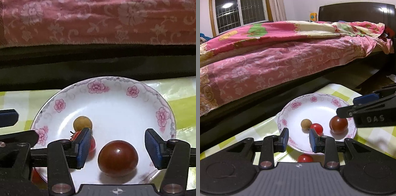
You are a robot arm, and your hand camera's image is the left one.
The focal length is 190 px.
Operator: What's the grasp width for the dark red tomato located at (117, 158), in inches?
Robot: Approximately 1.7 inches.
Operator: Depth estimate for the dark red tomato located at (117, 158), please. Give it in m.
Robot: Approximately 0.177 metres.
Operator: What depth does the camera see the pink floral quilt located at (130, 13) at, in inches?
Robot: Approximately 10.4 inches.
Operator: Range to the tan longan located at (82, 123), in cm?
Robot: Approximately 23.3 centimetres.
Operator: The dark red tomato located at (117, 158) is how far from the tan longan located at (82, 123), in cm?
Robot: Approximately 7.5 centimetres.
